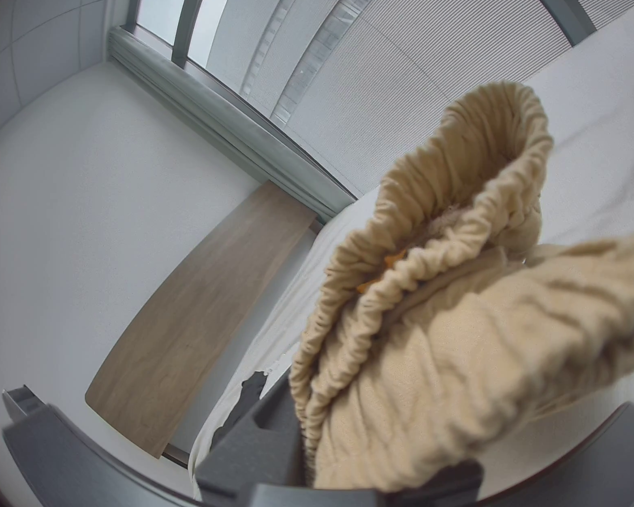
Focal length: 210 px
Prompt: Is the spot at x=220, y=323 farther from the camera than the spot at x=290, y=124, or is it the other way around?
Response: spot at x=290, y=124

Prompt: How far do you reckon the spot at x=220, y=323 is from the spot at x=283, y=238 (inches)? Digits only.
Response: 21.4

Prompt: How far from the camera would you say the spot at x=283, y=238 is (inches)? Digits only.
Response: 45.9

